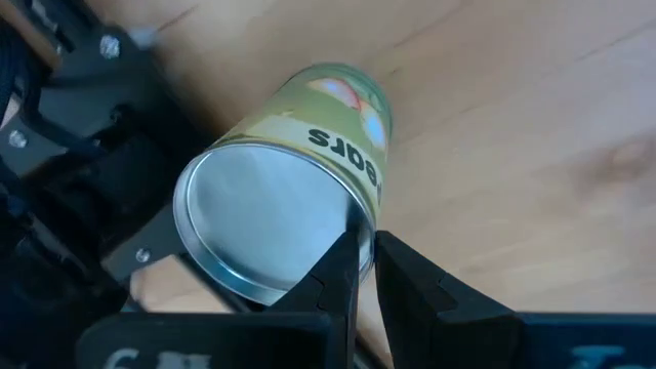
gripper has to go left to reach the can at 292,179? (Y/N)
Y.
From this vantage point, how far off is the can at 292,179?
The can at 292,179 sits about 0.107 metres away.
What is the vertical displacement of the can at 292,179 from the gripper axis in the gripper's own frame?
You need 0.021 metres up.
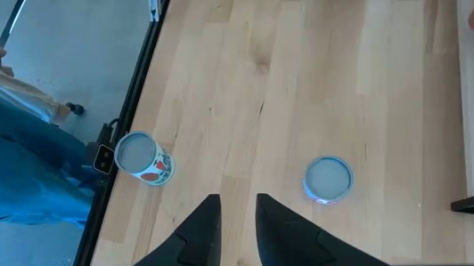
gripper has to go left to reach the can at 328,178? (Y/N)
N.
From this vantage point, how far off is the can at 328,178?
The can at 328,178 sits about 0.405 metres away.
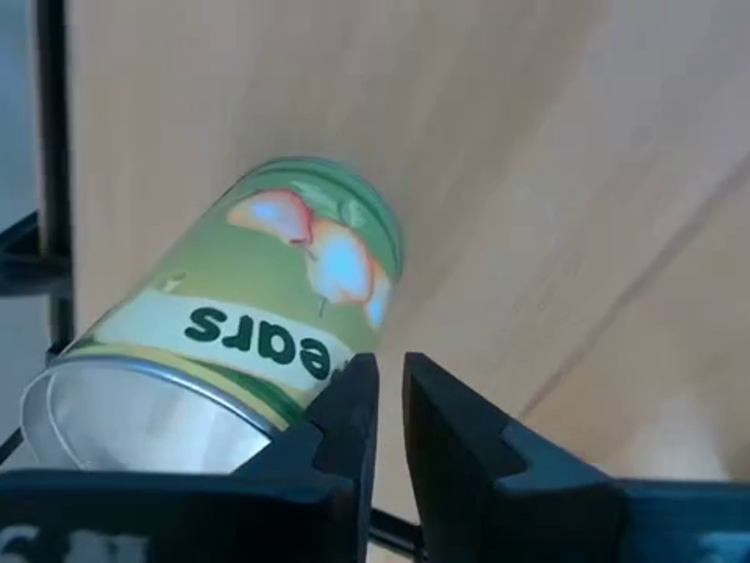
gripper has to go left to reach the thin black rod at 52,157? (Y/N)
Y.
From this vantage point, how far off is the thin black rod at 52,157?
The thin black rod at 52,157 sits about 0.210 metres away.
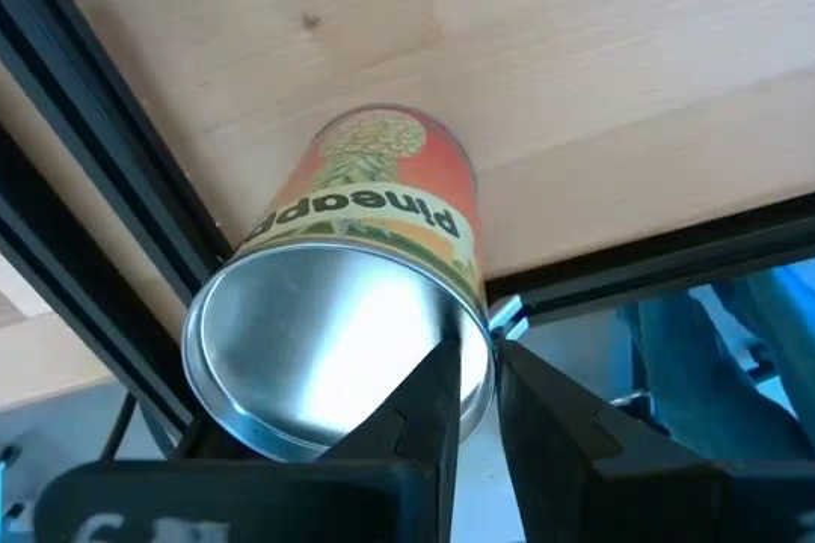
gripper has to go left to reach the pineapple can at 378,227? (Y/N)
Y.
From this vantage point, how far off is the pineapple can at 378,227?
The pineapple can at 378,227 sits about 0.098 metres away.
